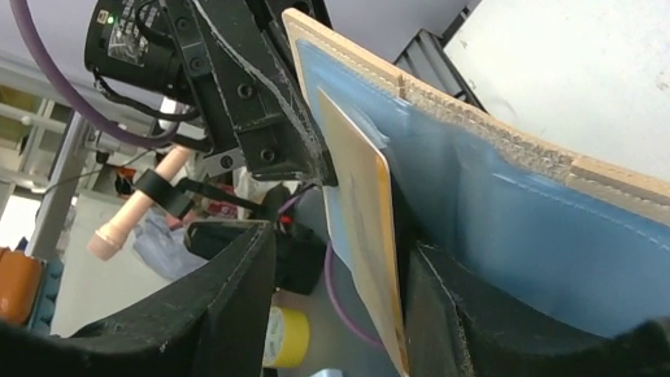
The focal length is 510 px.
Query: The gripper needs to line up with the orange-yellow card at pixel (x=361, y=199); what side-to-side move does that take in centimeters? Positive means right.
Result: 0.8
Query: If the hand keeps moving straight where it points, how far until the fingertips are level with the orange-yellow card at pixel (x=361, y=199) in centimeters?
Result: 1.1
